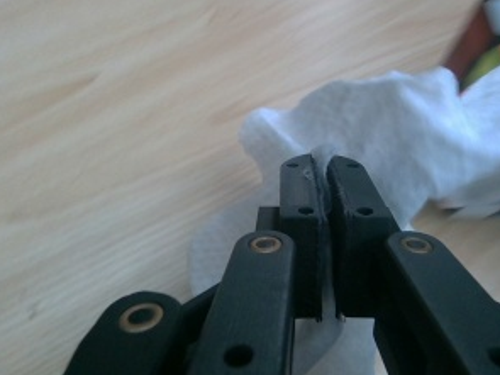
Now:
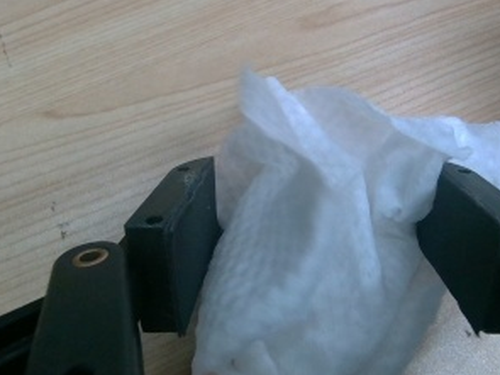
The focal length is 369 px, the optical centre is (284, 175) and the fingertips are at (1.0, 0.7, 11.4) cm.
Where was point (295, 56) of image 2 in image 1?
[210, 146]
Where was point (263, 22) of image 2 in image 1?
[182, 122]
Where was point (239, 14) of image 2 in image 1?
[164, 116]
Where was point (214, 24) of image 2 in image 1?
[144, 127]
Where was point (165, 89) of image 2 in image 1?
[110, 183]
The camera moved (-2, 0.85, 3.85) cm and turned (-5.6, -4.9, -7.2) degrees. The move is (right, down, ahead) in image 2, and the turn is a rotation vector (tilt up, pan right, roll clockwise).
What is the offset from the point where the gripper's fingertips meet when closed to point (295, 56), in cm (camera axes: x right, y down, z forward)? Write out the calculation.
Same point in image 1: (210, 146)
Lens distortion: small
Corrected for the turn = (210, 146) rotated by (5.6, 4.9, 7.2) degrees = (248, 103)
Parallax in x = 248 − 295 = -47 px
Pixels from centre = 248 − 284 = -36 px
Depth = (focal length × move right − pixels from centre × move ahead) / parallax = (369 × (-2) − (-36) × 3.85) / (-47) = (-738 − (-138.6)) / (-47) = -599.4 / (-47) = 12.8 cm
Right of the camera = (x − centre x) × depth / focal length = (295 − 284) × 12.8 / 369 = 0.4 cm
Down from the camera = (y − centre y) × depth / focal length = (56 − 175) × 12.8 / 369 = -4.1 cm
From the fingertips = (right, down, depth) − fingertips = (0.4, -4.1, 12.8) − (1.0, 0.7, 11.4) = (-0.6, -4.8, 1.4) cm
If I closed now, would that point be between the fingertips? no
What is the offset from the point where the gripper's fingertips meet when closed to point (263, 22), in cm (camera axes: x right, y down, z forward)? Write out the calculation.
Same point in image 1: (182, 122)
Lens distortion: small
Corrected for the turn = (182, 122) rotated by (5.6, 4.9, 7.2) degrees = (223, 75)
Parallax in y = 75 − 22 = 53 px
Pixels from centre = 75 − 175 = -100 px
Depth = (focal length × move down − pixels from centre × move ahead) / parallax = (369 × 0.85 − (-100) × 3.85) / 53 = (313.65 − (-385)) / 53 = 698.65 / 53 = 13.2 cm
Right of the camera = (x − centre x) × depth / focal length = (263 − 284) × 13.2 / 369 = -0.8 cm
Down from the camera = (y − centre y) × depth / focal length = (22 − 175) × 13.2 / 369 = -5.5 cm
From the fingertips = (right, down, depth) − fingertips = (-0.8, -5.5, 13.2) − (1.0, 0.7, 11.4) = (-1.8, -6.2, 1.8) cm
If I closed now, would that point be between the fingertips? no
